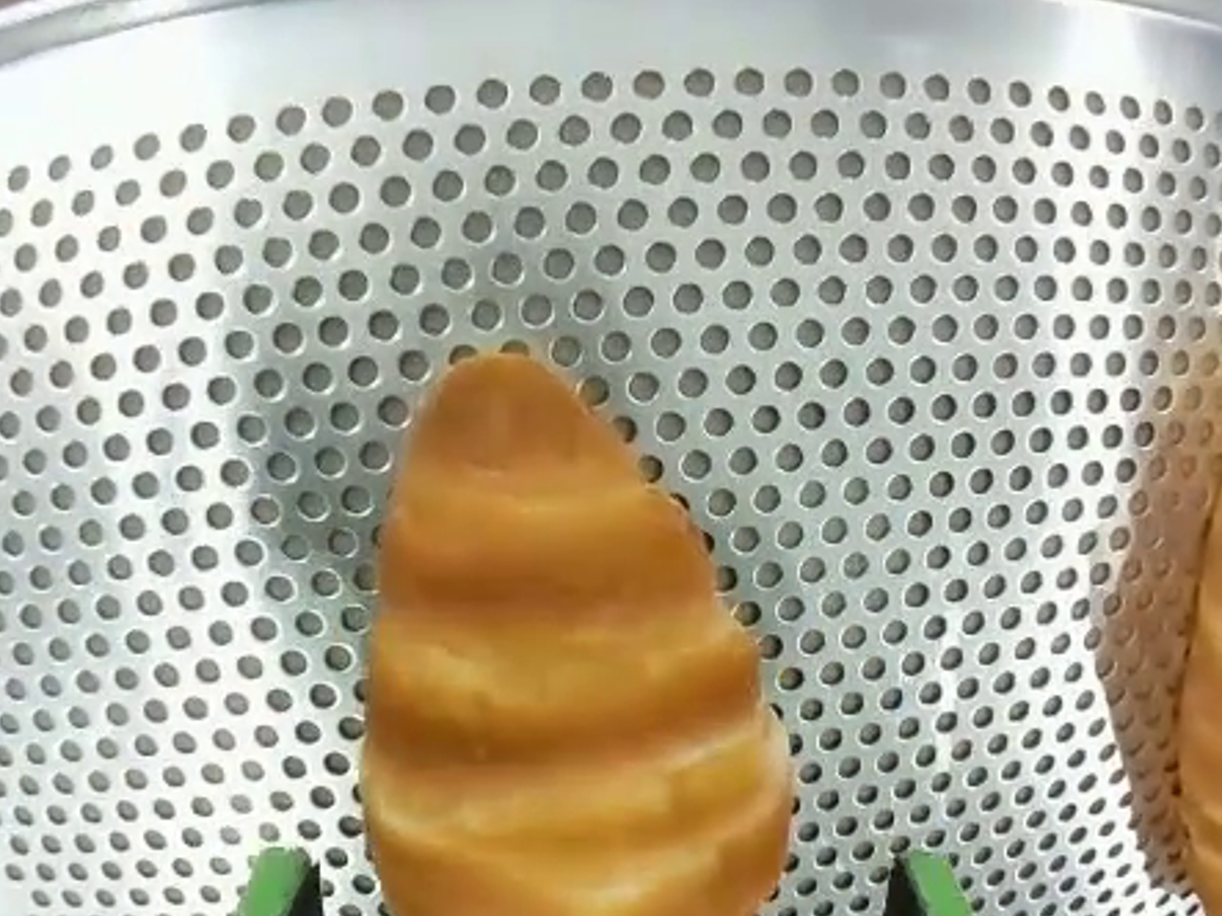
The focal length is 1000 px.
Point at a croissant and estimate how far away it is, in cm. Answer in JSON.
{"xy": [575, 751], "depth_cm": 13.2}
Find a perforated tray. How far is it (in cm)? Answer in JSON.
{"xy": [922, 233], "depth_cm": 15.4}
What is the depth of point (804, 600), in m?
0.175
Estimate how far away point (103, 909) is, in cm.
18.3
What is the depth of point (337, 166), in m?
0.142
